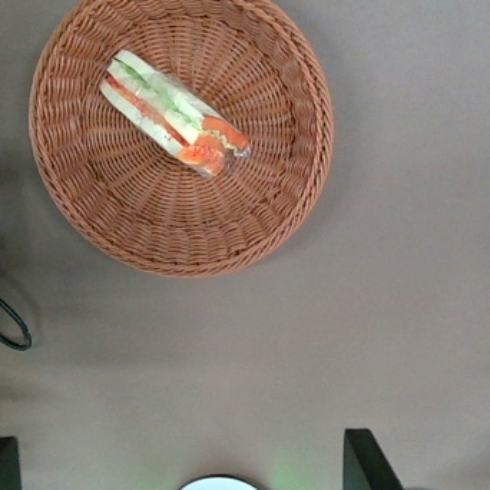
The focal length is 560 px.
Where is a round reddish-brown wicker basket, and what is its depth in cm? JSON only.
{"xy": [168, 221], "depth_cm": 60.5}
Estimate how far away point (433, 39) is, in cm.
54.8
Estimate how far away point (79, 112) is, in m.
0.57
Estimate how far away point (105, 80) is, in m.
0.53
